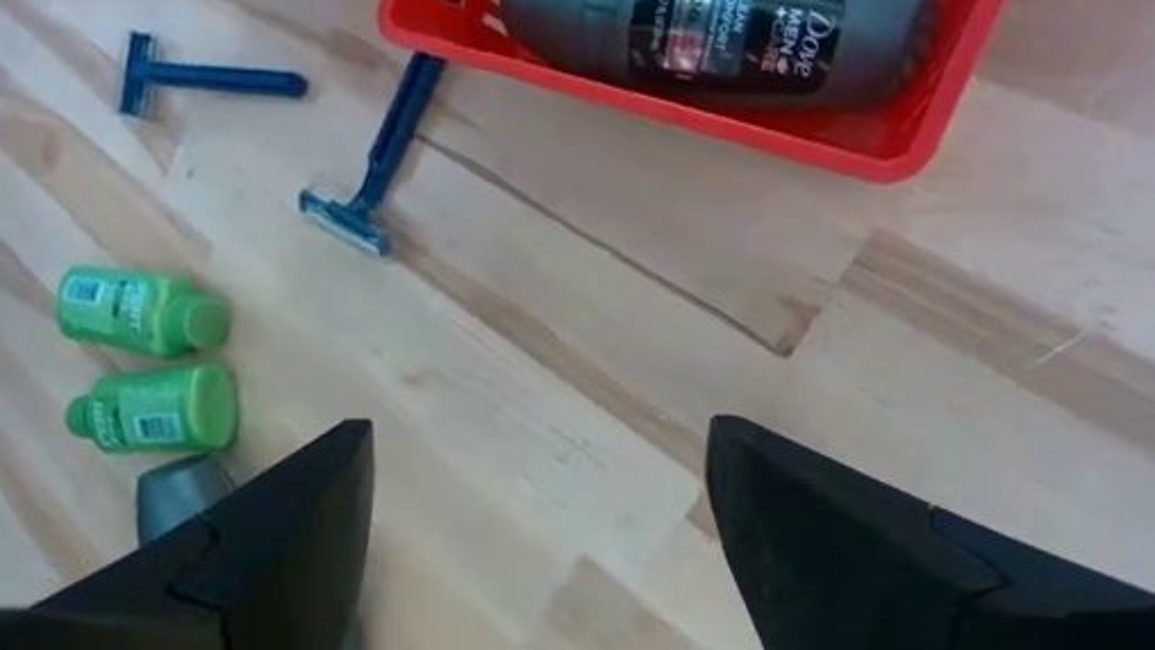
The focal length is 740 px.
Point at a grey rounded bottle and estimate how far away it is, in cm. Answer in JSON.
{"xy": [712, 17], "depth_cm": 18.6}
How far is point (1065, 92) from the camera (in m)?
0.18
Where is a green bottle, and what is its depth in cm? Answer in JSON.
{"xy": [142, 312], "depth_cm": 32.2}
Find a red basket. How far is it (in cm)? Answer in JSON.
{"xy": [439, 5], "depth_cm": 22.5}
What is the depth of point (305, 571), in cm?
7.5
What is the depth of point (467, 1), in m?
0.23
